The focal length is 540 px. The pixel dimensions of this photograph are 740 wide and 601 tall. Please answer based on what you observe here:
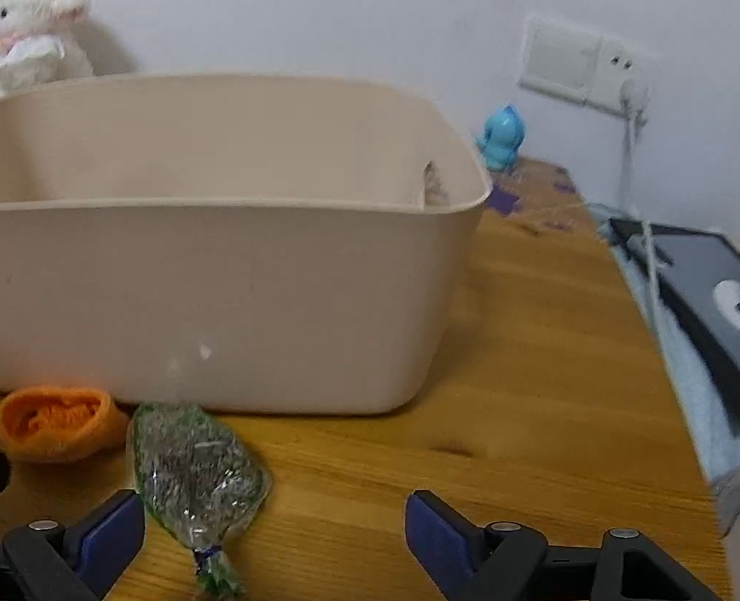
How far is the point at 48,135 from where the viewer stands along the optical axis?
326 mm

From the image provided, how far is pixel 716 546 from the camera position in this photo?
218 millimetres

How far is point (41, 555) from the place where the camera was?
0.223 ft

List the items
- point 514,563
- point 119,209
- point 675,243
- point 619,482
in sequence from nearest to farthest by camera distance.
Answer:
point 514,563 → point 119,209 → point 619,482 → point 675,243

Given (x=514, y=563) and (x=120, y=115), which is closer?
(x=514, y=563)

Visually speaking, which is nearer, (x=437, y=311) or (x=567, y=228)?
(x=437, y=311)

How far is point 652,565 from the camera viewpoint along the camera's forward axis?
0.246 ft

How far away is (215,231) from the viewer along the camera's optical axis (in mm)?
175

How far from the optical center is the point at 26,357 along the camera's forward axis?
0.675 ft

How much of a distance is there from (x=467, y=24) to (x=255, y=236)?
504 millimetres

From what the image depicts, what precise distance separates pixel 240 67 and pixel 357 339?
51.1 cm

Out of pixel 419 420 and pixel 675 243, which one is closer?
pixel 419 420

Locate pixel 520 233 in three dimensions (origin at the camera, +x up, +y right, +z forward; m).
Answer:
(0.059, 0.130, 0.451)

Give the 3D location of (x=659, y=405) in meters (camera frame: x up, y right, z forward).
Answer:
(-0.058, 0.184, 0.300)

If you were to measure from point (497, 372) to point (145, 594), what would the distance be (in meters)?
0.216

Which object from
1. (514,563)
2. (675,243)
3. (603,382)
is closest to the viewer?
(514,563)

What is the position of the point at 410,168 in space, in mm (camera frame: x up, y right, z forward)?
(84, 27, 338)

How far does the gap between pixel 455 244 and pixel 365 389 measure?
3.10 inches

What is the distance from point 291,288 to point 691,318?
1.502 feet

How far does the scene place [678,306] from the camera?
49.7 centimetres

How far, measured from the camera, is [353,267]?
191mm

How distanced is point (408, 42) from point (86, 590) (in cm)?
62.2

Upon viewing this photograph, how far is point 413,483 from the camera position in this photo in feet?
0.762
